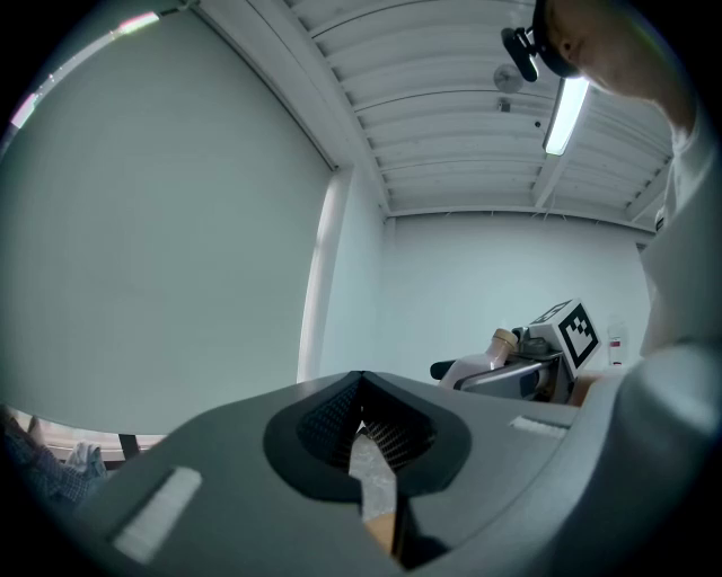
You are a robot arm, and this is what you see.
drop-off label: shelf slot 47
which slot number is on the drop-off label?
The label says slot 47.
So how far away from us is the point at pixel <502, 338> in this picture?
about 0.16m
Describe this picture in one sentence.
A fisheye view from a gripper with dark textured fingers in a white room, with a person at the upper right and some objects, including a cube with a black-and-white marker, behind the gripper.
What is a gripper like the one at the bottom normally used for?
It's used for grasping and holding objects.
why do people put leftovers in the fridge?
The cold slows the growth of bacteria, so the food keeps longer.
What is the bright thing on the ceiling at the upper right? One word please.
Light
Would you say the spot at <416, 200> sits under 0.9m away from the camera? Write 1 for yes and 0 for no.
0
